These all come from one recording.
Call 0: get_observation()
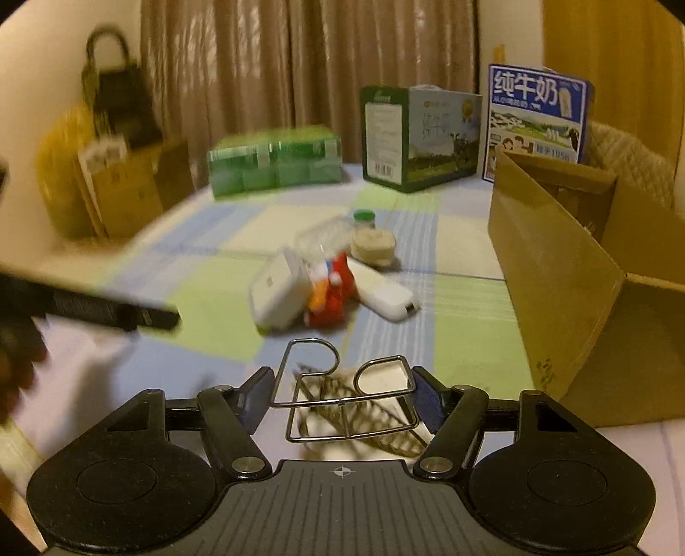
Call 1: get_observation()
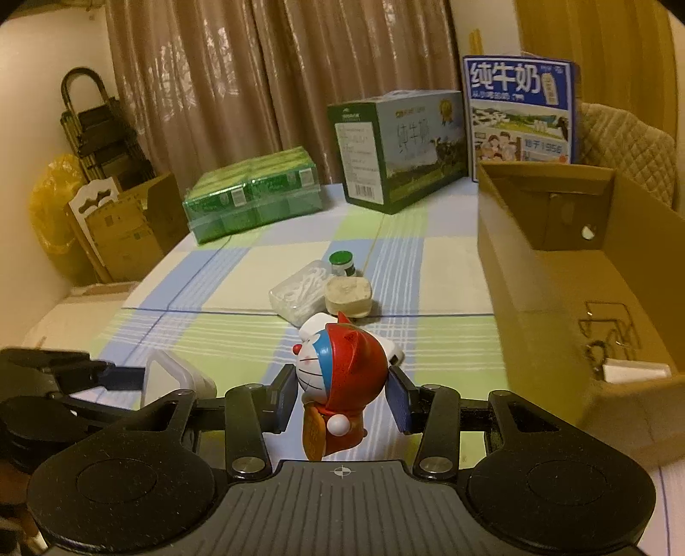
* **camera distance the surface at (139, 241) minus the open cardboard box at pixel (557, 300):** 94.7 cm.
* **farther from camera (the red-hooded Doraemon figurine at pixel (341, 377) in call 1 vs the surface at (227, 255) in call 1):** The surface at (227, 255) in call 1.
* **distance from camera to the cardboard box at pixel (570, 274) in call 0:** 17.1 cm.
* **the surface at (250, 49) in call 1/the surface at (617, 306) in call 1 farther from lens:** The surface at (250, 49) in call 1.
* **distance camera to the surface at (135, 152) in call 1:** 156.5 cm.
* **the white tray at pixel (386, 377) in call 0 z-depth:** 23.8 cm.
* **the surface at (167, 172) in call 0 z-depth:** 105.9 cm.
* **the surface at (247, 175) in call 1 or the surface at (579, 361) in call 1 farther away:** The surface at (247, 175) in call 1.
